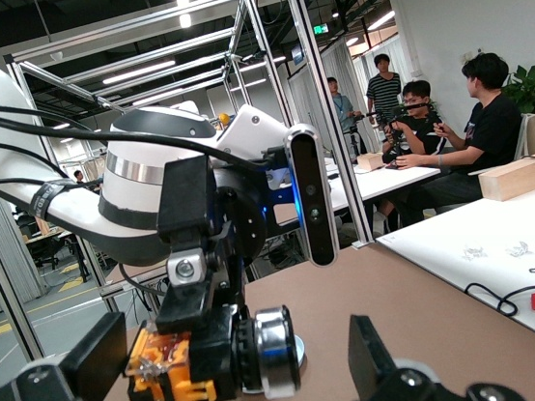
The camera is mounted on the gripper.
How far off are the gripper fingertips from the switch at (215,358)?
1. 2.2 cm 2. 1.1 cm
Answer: 1. 2.2 cm
